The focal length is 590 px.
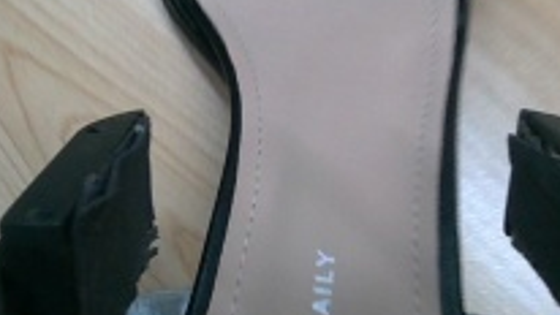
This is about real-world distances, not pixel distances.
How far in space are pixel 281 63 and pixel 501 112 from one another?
6.3 centimetres

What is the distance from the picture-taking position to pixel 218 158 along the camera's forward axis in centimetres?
15.8

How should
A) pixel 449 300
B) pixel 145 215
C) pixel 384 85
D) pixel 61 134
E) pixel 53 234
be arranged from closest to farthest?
pixel 53 234 → pixel 145 215 → pixel 449 300 → pixel 384 85 → pixel 61 134

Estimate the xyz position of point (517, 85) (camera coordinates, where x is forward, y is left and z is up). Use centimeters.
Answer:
(16.0, -6.5, 2.0)

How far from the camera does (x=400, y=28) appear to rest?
0.473 ft

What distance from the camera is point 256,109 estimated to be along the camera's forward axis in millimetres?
132

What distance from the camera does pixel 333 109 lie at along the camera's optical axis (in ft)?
0.443

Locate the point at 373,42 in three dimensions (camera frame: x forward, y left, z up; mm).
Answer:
(143, -23, 28)

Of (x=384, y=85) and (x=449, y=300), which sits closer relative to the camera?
(x=449, y=300)

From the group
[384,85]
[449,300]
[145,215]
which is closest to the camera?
[145,215]

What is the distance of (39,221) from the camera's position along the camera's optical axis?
6.8 cm

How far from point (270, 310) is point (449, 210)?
42 mm

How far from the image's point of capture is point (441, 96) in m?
0.138

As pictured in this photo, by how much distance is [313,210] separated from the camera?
0.405 ft

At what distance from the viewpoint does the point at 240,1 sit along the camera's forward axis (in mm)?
145

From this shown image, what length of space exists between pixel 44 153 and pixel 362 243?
91 millimetres

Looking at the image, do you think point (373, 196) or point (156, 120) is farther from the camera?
point (156, 120)

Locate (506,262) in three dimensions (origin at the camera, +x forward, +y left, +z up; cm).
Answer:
(15.2, -5.8, -2.6)

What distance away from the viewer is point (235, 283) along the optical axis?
117 millimetres

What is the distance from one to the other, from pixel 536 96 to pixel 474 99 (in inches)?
0.67

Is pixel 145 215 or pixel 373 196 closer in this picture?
pixel 145 215
